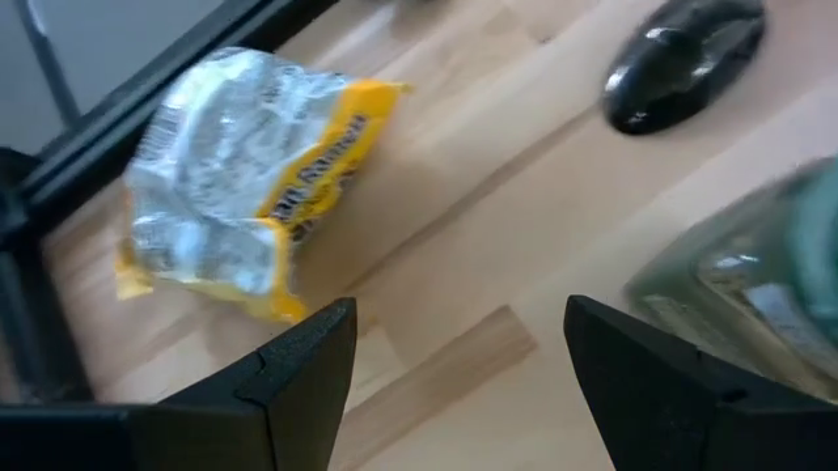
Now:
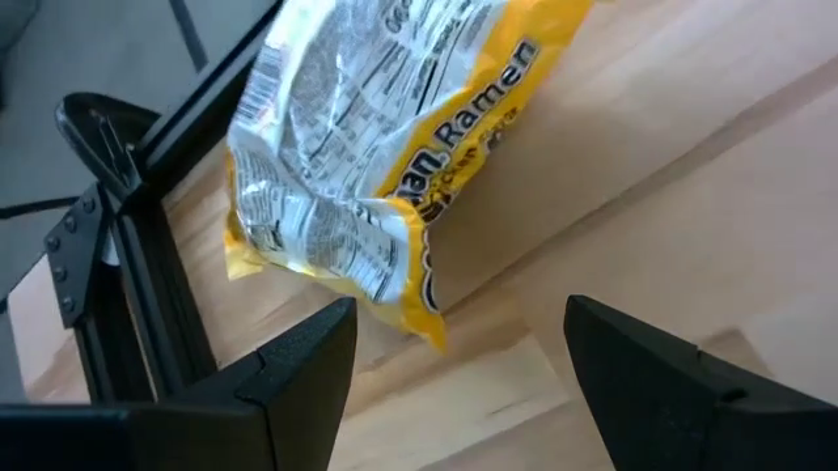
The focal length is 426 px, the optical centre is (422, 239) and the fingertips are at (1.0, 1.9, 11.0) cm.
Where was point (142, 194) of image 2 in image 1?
[25, 231]
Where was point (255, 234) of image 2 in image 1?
[148, 258]
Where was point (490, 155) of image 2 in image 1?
[342, 192]
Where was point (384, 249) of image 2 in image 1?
[259, 256]
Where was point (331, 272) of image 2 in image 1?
[216, 282]
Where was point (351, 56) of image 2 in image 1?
[236, 118]
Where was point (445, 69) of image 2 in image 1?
[305, 131]
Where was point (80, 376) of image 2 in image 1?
out of view
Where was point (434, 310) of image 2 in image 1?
[294, 295]
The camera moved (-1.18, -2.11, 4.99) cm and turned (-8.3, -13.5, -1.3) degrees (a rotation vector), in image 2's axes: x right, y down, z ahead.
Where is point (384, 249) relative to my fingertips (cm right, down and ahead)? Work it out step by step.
Same point in image 1: (259, 256)
Lens distortion: small
With the camera's turn undone = (259, 256) rotated by (8.3, 13.5, 1.3) degrees = (366, 192)
Shift in y = 192 - 249 = -57 px
Pixels from centre = 192 - 239 = -47 px
Depth = (focal length * move down - pixels from centre * move ahead) / shift = (426 * (-2.11) - (-47) * 4.99) / (-57) = (-898.86 - (-234.53)) / (-57) = -664.33 / (-57) = 11.7 cm
Right of the camera = (x - centre x) * depth / focal length = (384 - 422) * 11.7 / 426 = -1.0 cm
Down from the camera = (y - centre y) * depth / focal length = (249 - 239) * 11.7 / 426 = 0.3 cm
Offset = (right, down, depth) - fingertips = (-1.0, 0.3, 11.7) - (1.0, 1.9, 11.0) = (-2.0, -1.6, 0.7) cm
Between the fingers? maybe
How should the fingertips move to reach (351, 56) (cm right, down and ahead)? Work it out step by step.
Same point in image 1: (236, 118)
Lens distortion: small
With the camera's turn undone = (236, 118) rotated by (8.3, 13.5, 1.3) degrees = (343, 56)
Shift in x = 343 - 351 = -8 px, too small to triangulate
Depth by eye ≈ 11.8 cm
Right of the camera = (x - centre x) * depth / focal length = (351 - 422) * 11.8 / 426 = -2.0 cm
Down from the camera = (y - centre y) * depth / focal length = (56 - 239) * 11.8 / 426 = -5.1 cm
Offset = (right, down, depth) - fingertips = (-2.0, -5.1, 11.8) - (1.0, 1.9, 11.0) = (-3.0, -7.0, 0.8) cm
Between the fingers? no
